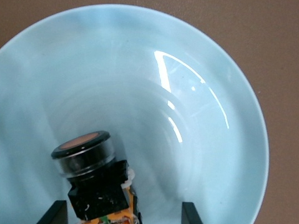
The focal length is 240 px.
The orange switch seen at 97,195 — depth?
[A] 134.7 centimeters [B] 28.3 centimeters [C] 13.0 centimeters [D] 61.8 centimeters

C

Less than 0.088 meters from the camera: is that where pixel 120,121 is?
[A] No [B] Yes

A

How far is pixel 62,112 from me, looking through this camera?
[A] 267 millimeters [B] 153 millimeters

B

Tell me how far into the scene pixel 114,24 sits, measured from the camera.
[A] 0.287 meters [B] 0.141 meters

B

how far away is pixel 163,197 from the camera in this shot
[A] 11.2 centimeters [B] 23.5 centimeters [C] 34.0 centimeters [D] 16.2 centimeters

D

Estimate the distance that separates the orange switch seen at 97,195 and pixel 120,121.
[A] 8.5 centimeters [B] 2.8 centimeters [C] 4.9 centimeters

C

